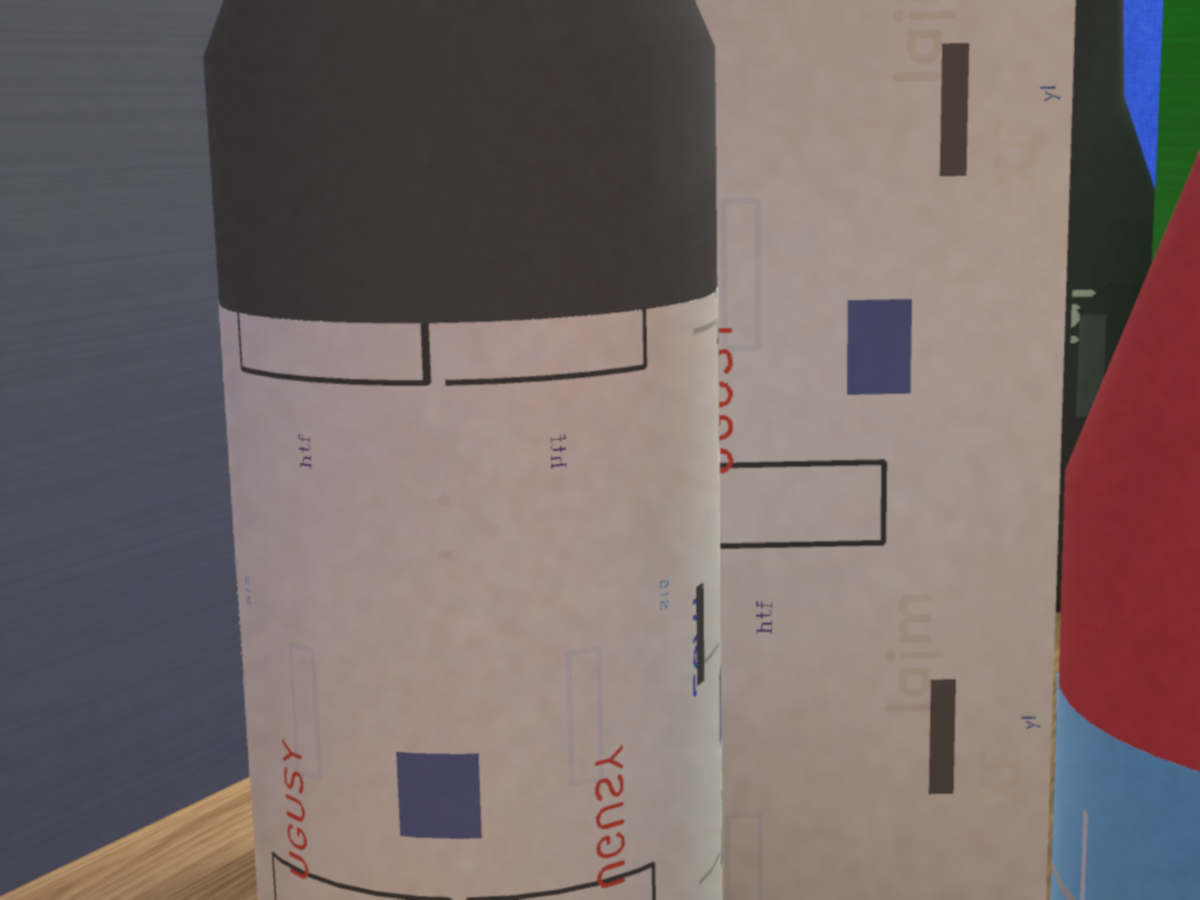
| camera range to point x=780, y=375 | 34.9 cm. |
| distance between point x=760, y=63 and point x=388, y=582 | 15.2 cm. |
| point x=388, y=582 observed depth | 23.4 cm. |
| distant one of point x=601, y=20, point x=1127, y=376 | Point x=601, y=20. |
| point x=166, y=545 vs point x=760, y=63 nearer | Point x=760, y=63. |
